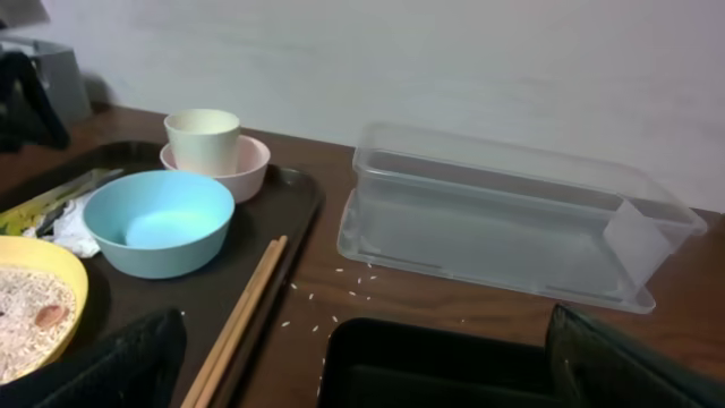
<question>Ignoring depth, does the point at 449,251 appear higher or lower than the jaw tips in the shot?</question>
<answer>Higher</answer>
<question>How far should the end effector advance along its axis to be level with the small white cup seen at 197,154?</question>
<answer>Approx. 29 cm</answer>
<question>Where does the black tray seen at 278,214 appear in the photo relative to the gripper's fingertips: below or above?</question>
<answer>Above</answer>
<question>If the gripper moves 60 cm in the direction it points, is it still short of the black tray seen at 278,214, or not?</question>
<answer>Nope</answer>
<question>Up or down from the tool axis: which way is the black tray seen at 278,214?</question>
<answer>Down</answer>
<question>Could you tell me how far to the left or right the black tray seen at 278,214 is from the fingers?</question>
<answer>9 cm left</answer>
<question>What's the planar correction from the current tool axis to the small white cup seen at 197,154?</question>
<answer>17 cm left, 4 cm down</answer>
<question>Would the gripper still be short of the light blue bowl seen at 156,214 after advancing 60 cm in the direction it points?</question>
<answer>Nope</answer>
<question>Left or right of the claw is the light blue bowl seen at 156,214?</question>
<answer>Left</answer>
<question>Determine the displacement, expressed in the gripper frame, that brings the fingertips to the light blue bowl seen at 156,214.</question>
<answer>20 cm left, 9 cm down, 25 cm forward</answer>
